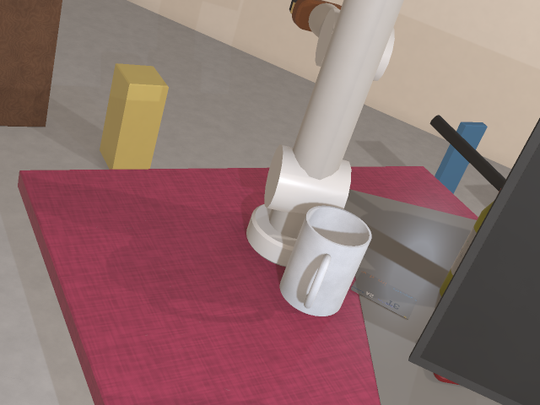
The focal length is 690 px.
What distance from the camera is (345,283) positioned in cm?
85.2

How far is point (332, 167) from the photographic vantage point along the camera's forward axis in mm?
883

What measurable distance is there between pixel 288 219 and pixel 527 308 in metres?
0.354

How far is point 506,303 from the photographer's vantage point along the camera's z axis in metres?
0.658

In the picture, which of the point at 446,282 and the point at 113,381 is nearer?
the point at 113,381

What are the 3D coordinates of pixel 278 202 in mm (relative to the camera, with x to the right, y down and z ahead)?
(10, 1, 894)

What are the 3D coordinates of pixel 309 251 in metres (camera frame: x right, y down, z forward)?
(0.047, 0.058, 0.831)

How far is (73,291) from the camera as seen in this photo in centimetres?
78.3

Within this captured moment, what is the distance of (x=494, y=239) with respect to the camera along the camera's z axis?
634 millimetres

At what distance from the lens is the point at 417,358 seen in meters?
0.719

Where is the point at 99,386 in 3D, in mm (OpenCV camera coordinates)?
(-168, 180, 686)

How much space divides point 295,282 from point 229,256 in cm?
10.9

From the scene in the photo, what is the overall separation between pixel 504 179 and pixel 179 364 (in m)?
0.624

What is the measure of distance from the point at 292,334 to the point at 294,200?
172mm

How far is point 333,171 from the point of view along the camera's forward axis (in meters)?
0.890

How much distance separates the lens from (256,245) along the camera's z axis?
93.6 centimetres

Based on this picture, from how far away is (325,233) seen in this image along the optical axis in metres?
0.899

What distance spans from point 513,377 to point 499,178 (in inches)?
18.63

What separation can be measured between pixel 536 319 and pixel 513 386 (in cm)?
8.5
